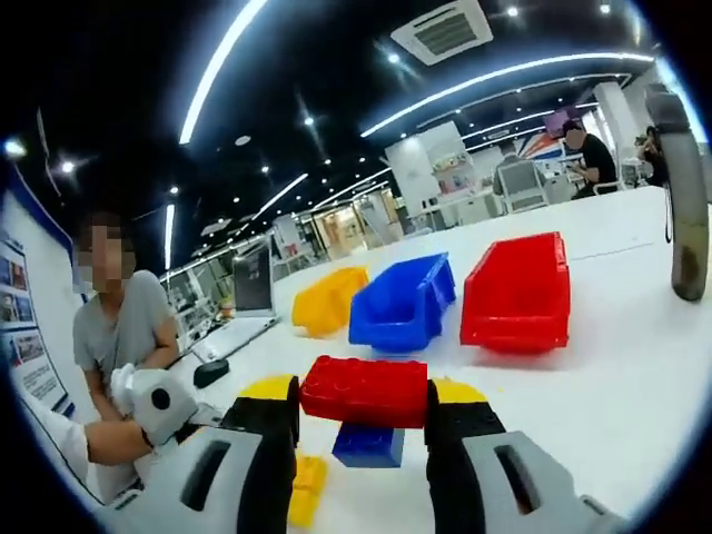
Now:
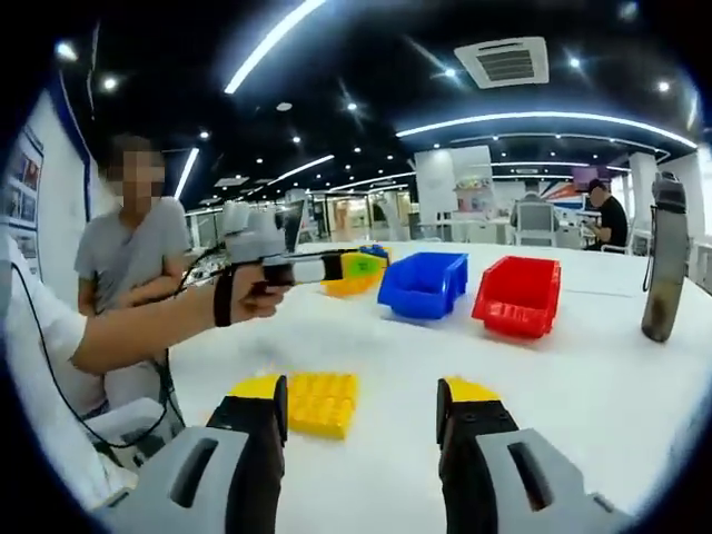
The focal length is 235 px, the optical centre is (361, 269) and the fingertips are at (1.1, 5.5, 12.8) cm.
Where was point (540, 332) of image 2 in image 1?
[554, 345]
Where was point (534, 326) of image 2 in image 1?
[546, 339]
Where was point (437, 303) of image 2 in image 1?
[417, 330]
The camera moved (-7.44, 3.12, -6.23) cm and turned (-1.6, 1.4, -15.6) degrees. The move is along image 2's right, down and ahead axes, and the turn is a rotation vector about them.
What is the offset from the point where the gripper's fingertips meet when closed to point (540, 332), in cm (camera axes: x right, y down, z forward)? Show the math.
Same point in image 1: (554, 345)
Lens distortion: too large to triangulate
Depth by eye ≈ 21.8 cm
Right of the camera ≈ 21.9 cm
Down from the camera ≈ 7.7 cm
Offset = (right, down, depth) - fingertips = (21.9, 7.7, 21.8) - (1.1, 5.5, 12.8) = (20.8, 2.2, 9.0) cm
Between the fingers? no
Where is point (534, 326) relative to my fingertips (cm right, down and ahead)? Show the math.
Same point in image 1: (546, 339)
Lens distortion: too large to triangulate
Depth by eye ≈ 22.3 cm
Right of the camera ≈ 21.1 cm
Down from the camera ≈ 7.0 cm
Offset = (right, down, depth) - fingertips = (21.1, 7.0, 22.3) - (1.1, 5.5, 12.8) = (20.0, 1.5, 9.5) cm
Between the fingers? no
